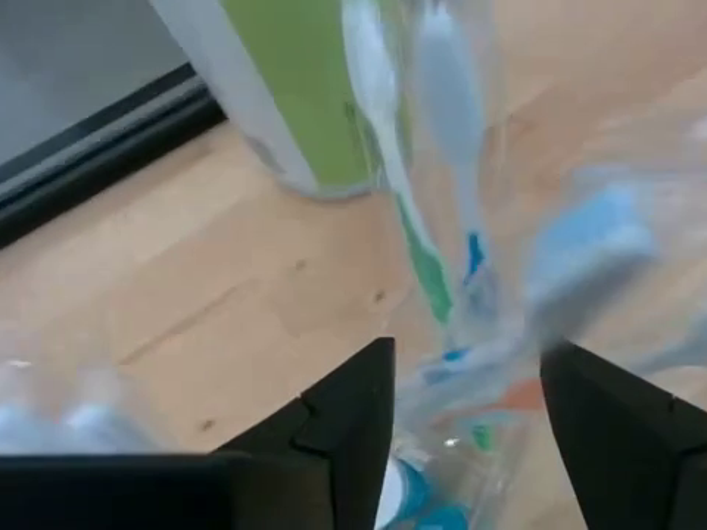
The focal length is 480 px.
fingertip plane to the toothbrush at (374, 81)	0.049 meters.
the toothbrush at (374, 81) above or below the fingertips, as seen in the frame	Above.
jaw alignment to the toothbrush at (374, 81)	Left by 0.024 meters; up by 0.059 meters.
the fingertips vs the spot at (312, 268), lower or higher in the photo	Lower.
